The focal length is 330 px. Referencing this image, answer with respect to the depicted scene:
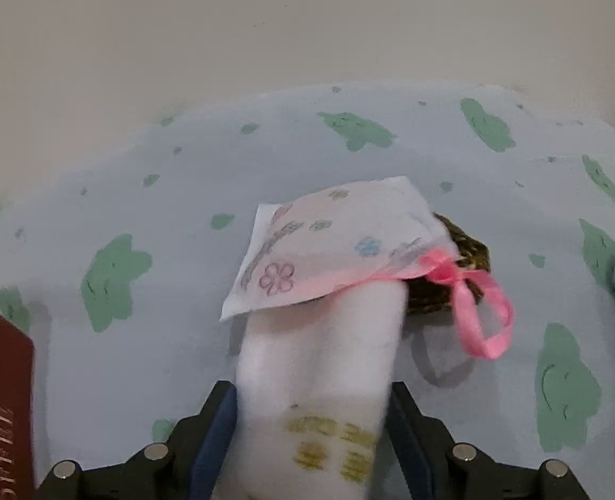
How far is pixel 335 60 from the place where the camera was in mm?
230

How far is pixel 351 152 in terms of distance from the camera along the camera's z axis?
0.620 feet

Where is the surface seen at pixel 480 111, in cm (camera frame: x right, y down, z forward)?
(13.0, -11.1, 21.2)

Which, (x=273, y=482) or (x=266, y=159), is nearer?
(x=273, y=482)

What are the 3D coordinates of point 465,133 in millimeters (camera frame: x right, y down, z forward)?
(106, -83, 197)

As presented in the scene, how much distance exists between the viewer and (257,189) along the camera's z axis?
17.3 cm

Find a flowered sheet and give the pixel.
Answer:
(326, 246)

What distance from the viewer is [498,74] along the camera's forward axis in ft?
0.771

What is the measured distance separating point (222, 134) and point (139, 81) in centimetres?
8.9

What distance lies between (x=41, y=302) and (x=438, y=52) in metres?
0.332

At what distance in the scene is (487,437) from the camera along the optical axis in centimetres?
8.7

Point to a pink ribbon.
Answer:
[473,305]

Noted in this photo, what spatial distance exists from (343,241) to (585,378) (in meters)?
0.120

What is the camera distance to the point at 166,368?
0.114m

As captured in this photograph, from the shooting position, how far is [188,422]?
0.264 ft

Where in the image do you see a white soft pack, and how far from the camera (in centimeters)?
(320, 401), 8.6 centimeters

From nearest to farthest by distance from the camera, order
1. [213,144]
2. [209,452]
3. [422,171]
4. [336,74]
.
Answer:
[209,452] → [422,171] → [213,144] → [336,74]

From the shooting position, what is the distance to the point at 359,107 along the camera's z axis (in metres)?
0.222

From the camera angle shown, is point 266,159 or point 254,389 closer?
point 254,389

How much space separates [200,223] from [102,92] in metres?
0.162
